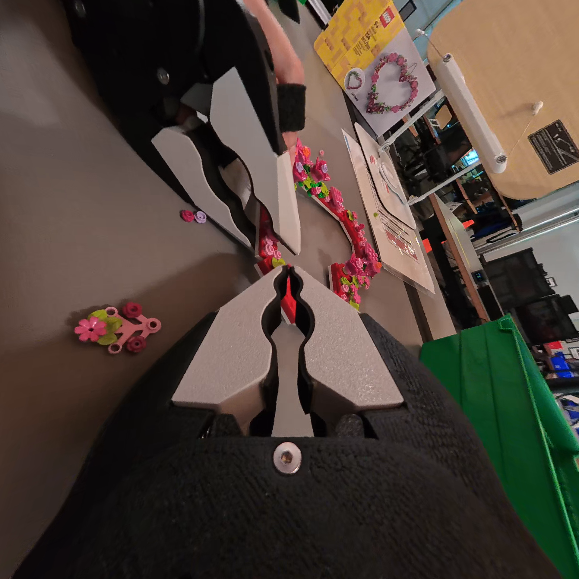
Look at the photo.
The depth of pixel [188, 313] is 0.137m.
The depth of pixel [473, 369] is 0.244m.
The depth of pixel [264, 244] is 0.164m.
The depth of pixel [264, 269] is 0.160m.
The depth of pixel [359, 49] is 0.488m.
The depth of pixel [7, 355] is 0.087m.
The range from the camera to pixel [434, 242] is 1.616m.
